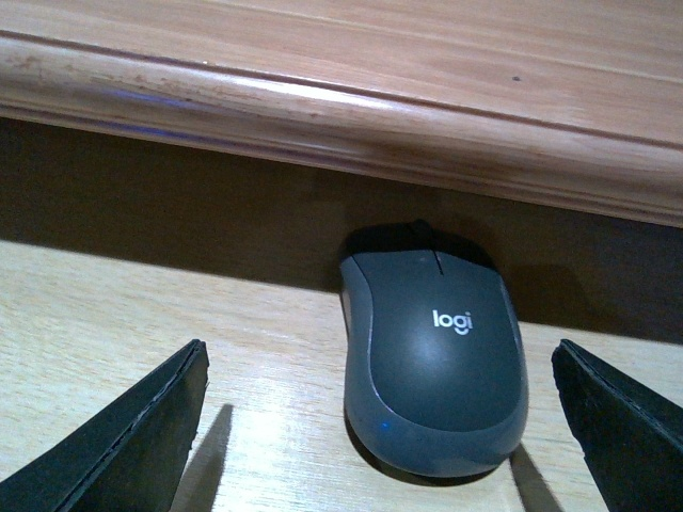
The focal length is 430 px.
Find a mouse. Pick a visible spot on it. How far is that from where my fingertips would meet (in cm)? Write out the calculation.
Where the fingertips would meet: pixel (374, 356), depth ≈ 10.0 cm
Mouse: pixel (432, 357), depth ≈ 11.8 cm
Ahead = object depth − fingertip depth = 11.8 − 10.0 = 1.8 cm
Right of the fingertips ≈ 1.8 cm
Down from the fingertips ≈ 0.4 cm
Distance = √(ahead² + right² + down²) = √(1.8² + 1.8² + 0.4²) = 2.6 cm
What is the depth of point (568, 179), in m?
0.114
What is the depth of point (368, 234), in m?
0.156
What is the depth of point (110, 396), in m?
0.131
